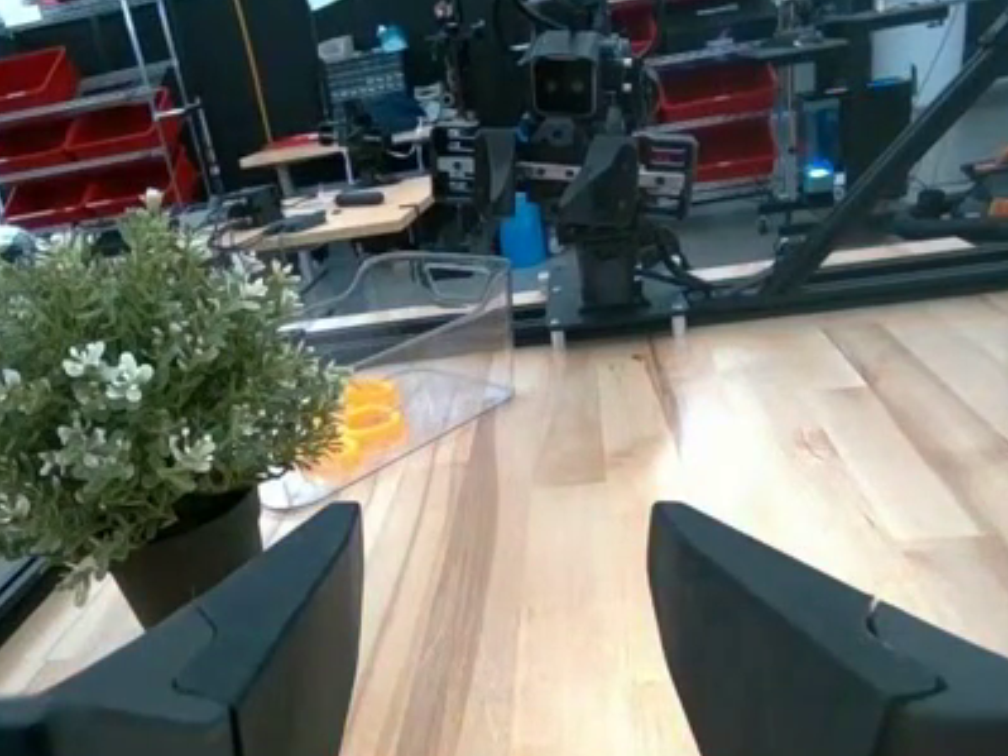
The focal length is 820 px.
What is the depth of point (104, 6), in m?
4.299
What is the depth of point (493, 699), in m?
0.358
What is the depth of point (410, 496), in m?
0.539
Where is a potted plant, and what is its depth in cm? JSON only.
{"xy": [122, 385], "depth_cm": 31.2}
